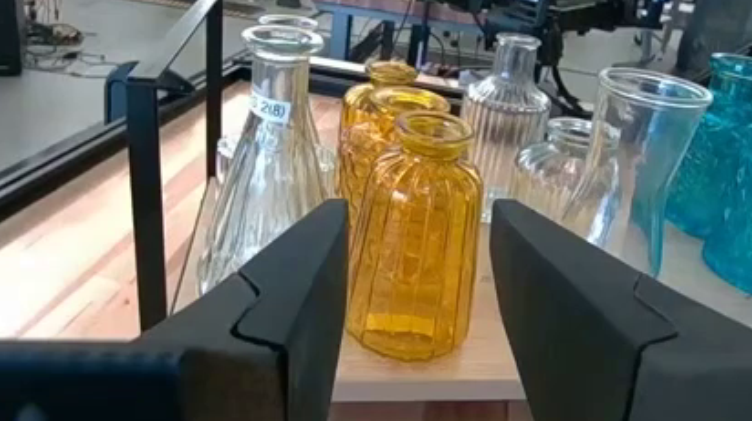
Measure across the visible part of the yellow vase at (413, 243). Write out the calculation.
Physical span ≈ 12.0 cm
Opposite edges: (405, 360), (424, 111)
Apparent span = sqrt((424 - 405)^2 + (360 - 111)^2) = 250 px
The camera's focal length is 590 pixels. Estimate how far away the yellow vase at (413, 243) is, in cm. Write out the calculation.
Distance from the camera = focal length * physical span / apparent span = 590 * 12.0 / 250 = 28.3 cm
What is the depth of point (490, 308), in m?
0.325
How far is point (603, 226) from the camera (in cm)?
29.6
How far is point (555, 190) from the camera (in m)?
0.322
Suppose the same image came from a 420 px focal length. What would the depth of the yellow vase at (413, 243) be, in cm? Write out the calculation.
Distance from the camera = focal length * physical span / apparent span = 420 * 12.0 / 250 = 20.2 cm
